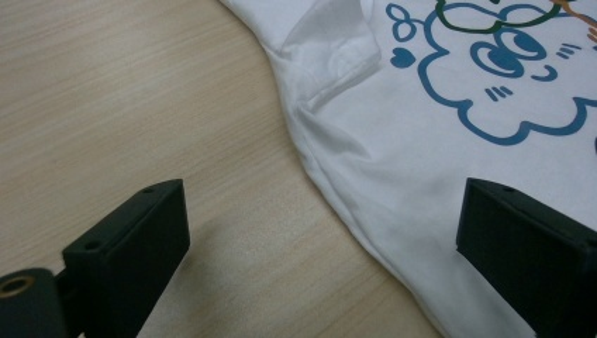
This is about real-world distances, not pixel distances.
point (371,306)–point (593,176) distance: 10.2 cm
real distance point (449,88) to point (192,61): 12.2 cm
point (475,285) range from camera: 9.6 cm
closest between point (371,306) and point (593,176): point (371,306)
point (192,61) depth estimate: 14.9 cm
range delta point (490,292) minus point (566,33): -6.7 cm
